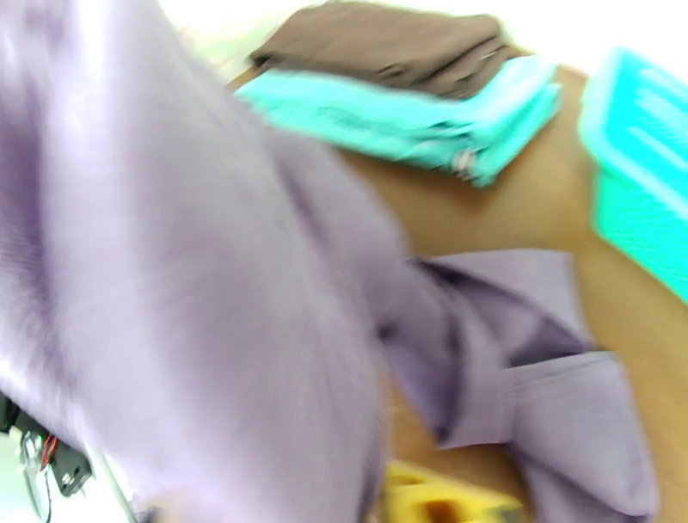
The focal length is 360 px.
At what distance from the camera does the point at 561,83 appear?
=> Looking through the camera, the point at 561,83 is about 33.6 centimetres away.
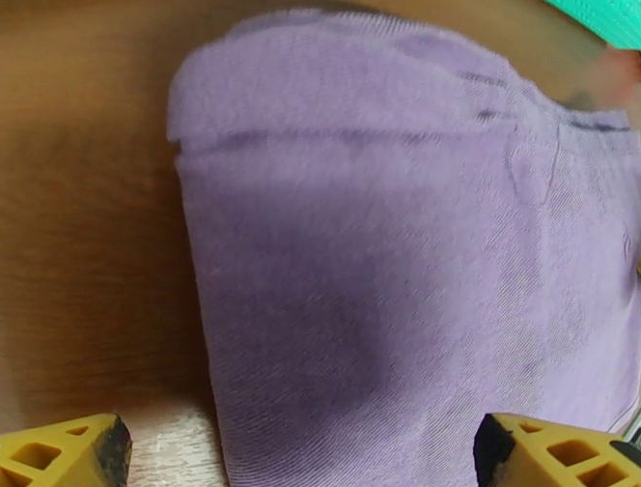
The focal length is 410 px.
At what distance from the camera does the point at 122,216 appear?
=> Looking through the camera, the point at 122,216 is about 10.5 centimetres away.
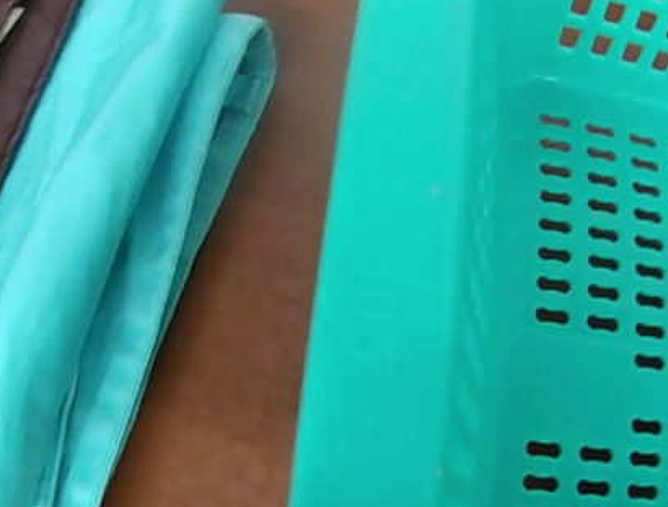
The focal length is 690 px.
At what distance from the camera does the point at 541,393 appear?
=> Looking through the camera, the point at 541,393 is about 16.8 centimetres away.
